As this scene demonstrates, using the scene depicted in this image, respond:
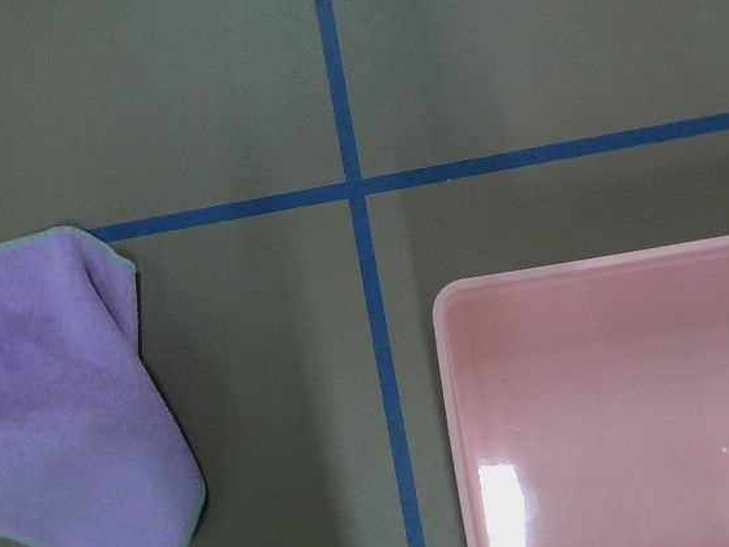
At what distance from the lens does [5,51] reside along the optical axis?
38.1 centimetres

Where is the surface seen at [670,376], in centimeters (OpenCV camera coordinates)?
(17.9, 6.1, 34.7)

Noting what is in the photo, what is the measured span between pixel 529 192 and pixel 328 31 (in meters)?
0.158

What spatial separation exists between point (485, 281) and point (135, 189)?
233mm

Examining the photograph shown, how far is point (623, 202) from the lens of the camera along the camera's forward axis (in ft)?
1.166

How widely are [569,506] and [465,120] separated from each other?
23.7 centimetres

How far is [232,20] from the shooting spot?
37.3cm

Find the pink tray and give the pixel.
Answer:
(453, 348)

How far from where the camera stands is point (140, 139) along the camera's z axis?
37.4cm

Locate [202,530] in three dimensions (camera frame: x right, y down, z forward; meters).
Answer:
(-0.099, 0.157, 0.369)

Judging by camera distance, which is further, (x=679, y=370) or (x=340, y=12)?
(x=340, y=12)

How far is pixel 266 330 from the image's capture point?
367mm

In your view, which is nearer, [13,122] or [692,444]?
[692,444]

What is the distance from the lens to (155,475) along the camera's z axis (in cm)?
35.3

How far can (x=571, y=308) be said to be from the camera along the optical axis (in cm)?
35.3

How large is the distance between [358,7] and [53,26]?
0.193 m

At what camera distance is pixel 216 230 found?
14.59 inches
